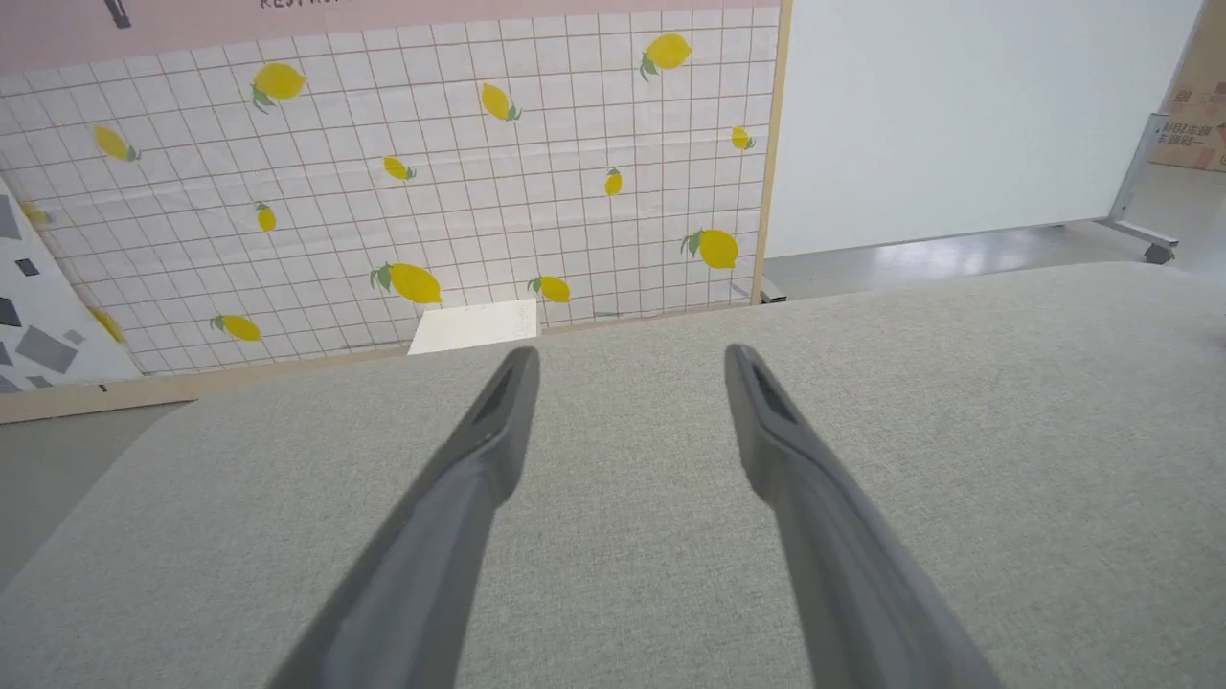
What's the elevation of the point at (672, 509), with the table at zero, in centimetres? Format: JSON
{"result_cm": 0.0}
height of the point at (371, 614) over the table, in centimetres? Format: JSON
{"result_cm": 16.2}
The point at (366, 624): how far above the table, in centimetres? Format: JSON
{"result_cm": 16.2}
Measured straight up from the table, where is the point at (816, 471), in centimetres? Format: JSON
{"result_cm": 15.7}
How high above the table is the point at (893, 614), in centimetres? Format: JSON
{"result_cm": 15.7}
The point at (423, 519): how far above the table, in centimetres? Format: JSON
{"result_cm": 16.2}
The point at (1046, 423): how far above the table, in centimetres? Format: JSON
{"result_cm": 0.0}
